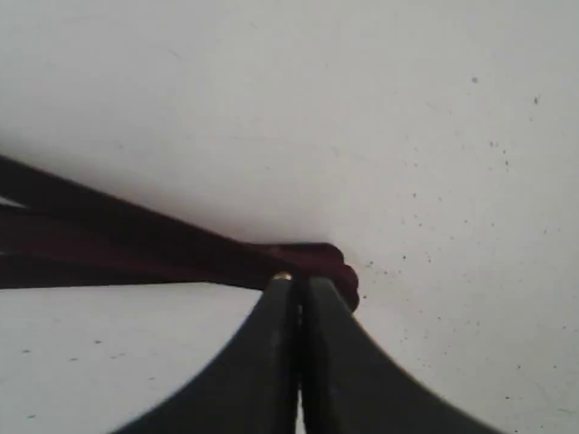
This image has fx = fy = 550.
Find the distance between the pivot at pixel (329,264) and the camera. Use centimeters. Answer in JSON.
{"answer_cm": 18}

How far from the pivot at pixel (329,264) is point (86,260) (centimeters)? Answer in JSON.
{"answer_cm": 8}

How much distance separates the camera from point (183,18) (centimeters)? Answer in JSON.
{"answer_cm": 15}

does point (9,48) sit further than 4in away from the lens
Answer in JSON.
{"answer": true}

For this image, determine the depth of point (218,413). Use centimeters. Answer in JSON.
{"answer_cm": 6}

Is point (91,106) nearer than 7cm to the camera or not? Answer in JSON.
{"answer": false}

